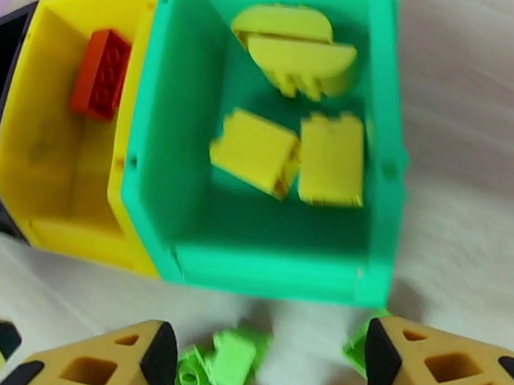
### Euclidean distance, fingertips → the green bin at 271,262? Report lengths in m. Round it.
0.09 meters

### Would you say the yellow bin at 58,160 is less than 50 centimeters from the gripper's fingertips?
yep

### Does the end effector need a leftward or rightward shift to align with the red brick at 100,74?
left

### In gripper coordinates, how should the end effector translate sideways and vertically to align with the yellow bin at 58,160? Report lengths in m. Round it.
0.16 meters to the left, then 0.04 meters down

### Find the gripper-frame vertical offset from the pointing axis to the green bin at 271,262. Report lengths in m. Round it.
0.04 meters down

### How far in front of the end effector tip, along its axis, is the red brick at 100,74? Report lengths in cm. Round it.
20 centimeters

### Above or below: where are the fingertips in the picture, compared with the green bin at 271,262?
below

